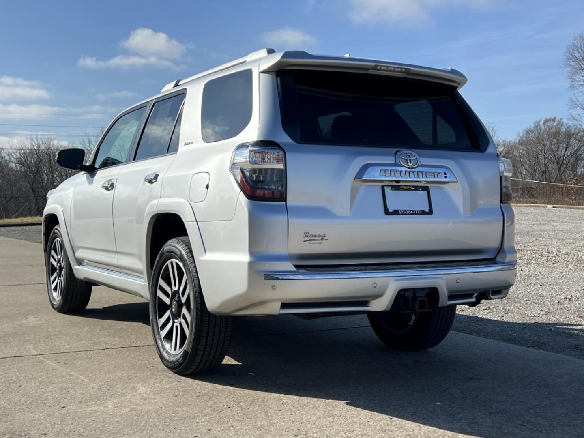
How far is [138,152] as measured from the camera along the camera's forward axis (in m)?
5.30

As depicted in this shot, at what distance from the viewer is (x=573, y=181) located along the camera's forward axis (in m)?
35.8

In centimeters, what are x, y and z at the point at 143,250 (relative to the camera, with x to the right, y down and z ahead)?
(-108, 23, 471)

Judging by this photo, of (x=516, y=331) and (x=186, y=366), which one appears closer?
(x=186, y=366)

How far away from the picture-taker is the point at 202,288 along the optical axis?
3.85 metres

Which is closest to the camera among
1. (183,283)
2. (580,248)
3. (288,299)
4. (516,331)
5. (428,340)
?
(288,299)

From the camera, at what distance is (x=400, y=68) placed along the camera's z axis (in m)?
4.06

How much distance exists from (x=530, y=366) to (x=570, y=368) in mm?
267

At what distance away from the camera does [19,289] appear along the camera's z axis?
27.5 ft

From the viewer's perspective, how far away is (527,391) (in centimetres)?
400

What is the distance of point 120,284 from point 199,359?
60.3 inches

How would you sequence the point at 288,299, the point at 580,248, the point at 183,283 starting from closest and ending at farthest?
1. the point at 288,299
2. the point at 183,283
3. the point at 580,248

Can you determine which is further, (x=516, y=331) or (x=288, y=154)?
(x=516, y=331)

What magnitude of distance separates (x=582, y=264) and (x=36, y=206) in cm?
5103

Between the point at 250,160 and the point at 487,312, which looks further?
the point at 487,312

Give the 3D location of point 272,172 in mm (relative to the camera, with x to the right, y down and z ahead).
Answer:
(-108, -258, 3572)

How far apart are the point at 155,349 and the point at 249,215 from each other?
6.44ft

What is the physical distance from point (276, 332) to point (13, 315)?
2.75 meters

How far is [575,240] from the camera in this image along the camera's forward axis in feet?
46.1

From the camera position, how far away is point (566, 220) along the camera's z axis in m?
20.3

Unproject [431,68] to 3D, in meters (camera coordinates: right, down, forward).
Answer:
(0.91, -0.98, 4.22)

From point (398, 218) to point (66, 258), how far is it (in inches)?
152

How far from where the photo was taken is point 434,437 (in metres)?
3.19
